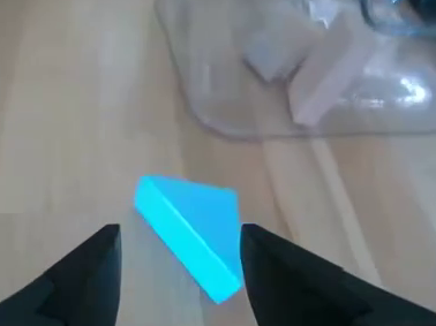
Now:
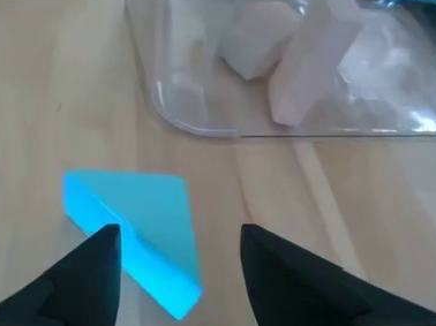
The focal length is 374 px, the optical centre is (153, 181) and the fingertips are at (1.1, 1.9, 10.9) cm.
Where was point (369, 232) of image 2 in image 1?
[375, 219]
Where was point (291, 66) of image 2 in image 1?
[310, 75]
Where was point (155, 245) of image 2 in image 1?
[206, 241]
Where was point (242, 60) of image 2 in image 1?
[265, 64]
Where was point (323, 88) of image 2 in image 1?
[339, 96]
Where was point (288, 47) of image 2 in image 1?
[309, 57]
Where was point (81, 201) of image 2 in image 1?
[151, 201]
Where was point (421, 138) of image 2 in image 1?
[419, 134]
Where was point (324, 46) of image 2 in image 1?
[343, 63]
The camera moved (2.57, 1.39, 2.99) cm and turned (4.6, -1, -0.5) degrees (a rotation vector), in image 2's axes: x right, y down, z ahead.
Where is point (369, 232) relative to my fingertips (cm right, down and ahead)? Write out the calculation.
Match in image 1: (375, 219)
Lens distortion: small
Without the rotation = (375, 219) rotated by (-4.6, 1, 0.5) degrees = (386, 252)
Shift in y = 252 - 232 = 20 px
Pixels from centre = 252 - 181 = 71 px
Depth = (focal length × move down - pixels from centre × move ahead) / shift = (374 × 1.39 - 71 × 2.99) / 20 = (519.86 - 212.29) / 20 = 307.57 / 20 = 15.4 cm
Right of the camera = (x - centre x) × depth / focal length = (369 - 153) × 15.4 / 374 = 8.9 cm
Down from the camera = (y - centre y) × depth / focal length = (232 - 181) × 15.4 / 374 = 2.1 cm
Offset = (right, down, depth) - fingertips = (8.9, 2.1, 15.4) - (1.1, 1.9, 10.9) = (7.8, 0.2, 4.5) cm
Between the fingers? no
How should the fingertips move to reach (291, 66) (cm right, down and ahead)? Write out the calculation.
Match in image 1: (310, 75)
Lens distortion: small
Without the rotation = (310, 75) rotated by (-4.6, 1, 0.5) degrees = (315, 107)
Shift in y = 107 - 66 = 41 px
Pixels from centre = 107 - 181 = -74 px
Depth = (focal length × move down - pixels from centre × move ahead) / shift = (374 × 1.39 - (-74) × 2.99) / 41 = (519.86 - (-221.26)) / 41 = 741.12 / 41 = 18.1 cm
Right of the camera = (x - centre x) × depth / focal length = (291 - 153) × 18.1 / 374 = 6.7 cm
Down from the camera = (y - centre y) × depth / focal length = (66 - 181) × 18.1 / 374 = -5.6 cm
Offset = (right, down, depth) - fingertips = (6.7, -5.6, 18.1) - (1.1, 1.9, 10.9) = (5.6, -7.5, 7.2) cm
Between the fingers? no
